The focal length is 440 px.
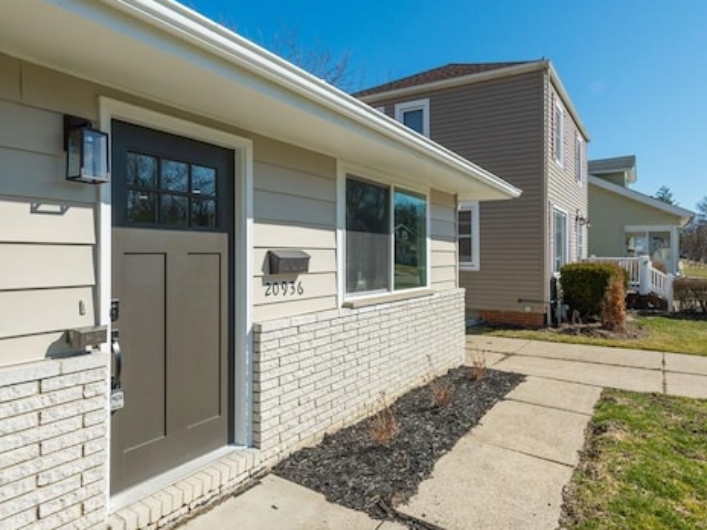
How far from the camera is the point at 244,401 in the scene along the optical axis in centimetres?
339

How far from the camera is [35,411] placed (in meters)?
2.22

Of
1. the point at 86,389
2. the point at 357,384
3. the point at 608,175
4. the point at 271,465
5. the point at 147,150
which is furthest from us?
the point at 608,175

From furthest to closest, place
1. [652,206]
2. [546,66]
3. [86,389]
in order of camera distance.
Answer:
[652,206] → [546,66] → [86,389]

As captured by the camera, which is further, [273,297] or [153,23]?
[273,297]

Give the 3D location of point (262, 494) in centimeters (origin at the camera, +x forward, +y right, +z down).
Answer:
(310, -60, 157)

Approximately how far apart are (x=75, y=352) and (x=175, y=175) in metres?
1.24

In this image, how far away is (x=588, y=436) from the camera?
12.9 ft

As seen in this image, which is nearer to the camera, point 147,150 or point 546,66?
point 147,150

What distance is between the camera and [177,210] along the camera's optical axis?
3040 millimetres

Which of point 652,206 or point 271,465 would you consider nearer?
point 271,465

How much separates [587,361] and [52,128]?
7225 mm

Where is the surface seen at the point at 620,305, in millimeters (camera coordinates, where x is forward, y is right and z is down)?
(8906, 5797, 872)

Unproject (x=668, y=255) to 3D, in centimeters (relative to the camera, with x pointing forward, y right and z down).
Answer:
(1740, 1351, -42)

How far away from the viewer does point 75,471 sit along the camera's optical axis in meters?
2.36

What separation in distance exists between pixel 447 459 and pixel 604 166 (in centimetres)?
2223

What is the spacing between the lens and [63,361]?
7.61 ft

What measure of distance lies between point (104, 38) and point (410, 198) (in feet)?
13.0

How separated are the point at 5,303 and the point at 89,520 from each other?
118 centimetres

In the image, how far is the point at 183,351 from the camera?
3.07m

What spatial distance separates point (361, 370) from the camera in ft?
14.6

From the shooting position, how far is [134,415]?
280 cm

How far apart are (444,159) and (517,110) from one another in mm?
6453
